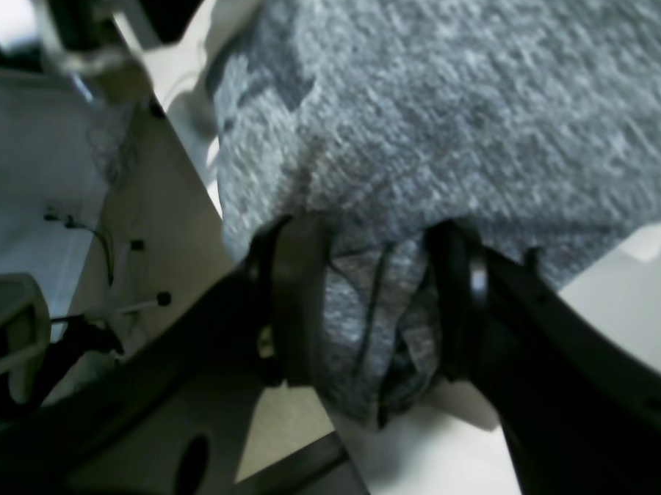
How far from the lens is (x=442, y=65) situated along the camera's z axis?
100 millimetres

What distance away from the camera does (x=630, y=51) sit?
0.087 m

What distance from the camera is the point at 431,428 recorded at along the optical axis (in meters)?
0.139

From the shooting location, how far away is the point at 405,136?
0.103 metres

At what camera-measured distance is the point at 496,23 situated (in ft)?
0.316

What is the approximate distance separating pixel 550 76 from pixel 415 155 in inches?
1.48

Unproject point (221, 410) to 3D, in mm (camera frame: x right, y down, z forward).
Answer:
(-19, 29, 75)

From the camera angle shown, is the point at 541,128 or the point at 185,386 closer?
the point at 185,386

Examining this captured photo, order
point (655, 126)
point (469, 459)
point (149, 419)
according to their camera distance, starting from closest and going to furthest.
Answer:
point (149, 419) → point (655, 126) → point (469, 459)

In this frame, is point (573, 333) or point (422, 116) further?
point (422, 116)

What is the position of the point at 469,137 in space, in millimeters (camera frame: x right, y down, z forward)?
(35, -28, 98)

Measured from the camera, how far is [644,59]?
85 millimetres

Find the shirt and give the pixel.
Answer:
(373, 315)

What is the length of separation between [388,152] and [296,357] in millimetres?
56

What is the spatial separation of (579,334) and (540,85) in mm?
64

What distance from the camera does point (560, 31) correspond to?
0.092m

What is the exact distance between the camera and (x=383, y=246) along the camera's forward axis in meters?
0.097
